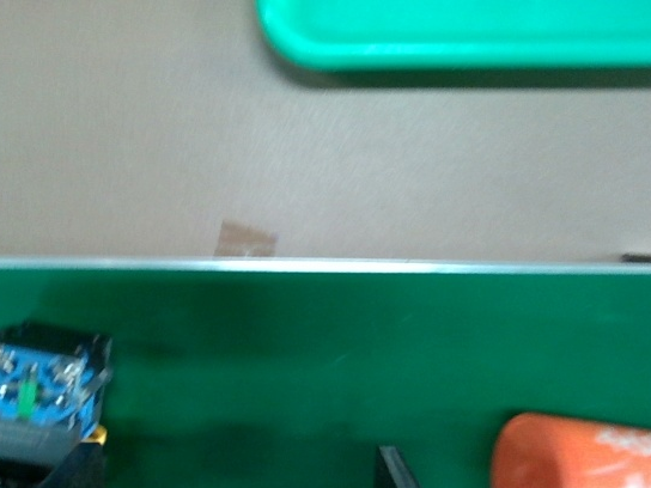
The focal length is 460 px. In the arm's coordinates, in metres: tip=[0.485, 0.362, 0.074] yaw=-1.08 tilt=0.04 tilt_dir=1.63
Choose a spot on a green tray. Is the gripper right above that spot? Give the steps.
Green tray: pixel (322, 35)
Spot straight below the gripper: (245, 445)
Error right in the image ≈ 0.034 m
Error up in the image ≈ 0.169 m
Image right, in the arm's axes = (cos(yaw), sin(yaw)) = (cos(-1.08), sin(-1.08)) = (0.471, -0.882)
Image up, in the arm's axes = (-sin(yaw), cos(yaw)) = (0.882, 0.471)
Move = error right * image right + error up * image up = 0.034 * (0.471, -0.882) + 0.169 * (0.882, 0.471) = (0.165, 0.050) m
Goal = tip + move = (0.485, 0.362) + (0.165, 0.050) = (0.650, 0.412) m
Distance to move = sqrt(0.165^2 + 0.050^2) = 0.172 m
Lined up (within 0.02 m)? 0.172 >= 0.02, so no
